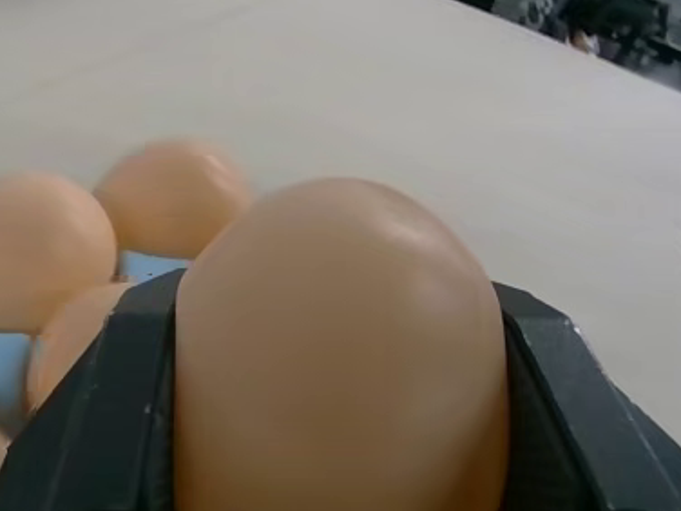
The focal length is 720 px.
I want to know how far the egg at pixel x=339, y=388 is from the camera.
6.8 cm
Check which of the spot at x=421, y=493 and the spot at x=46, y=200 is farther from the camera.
the spot at x=46, y=200
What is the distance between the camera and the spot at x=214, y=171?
19.1 cm
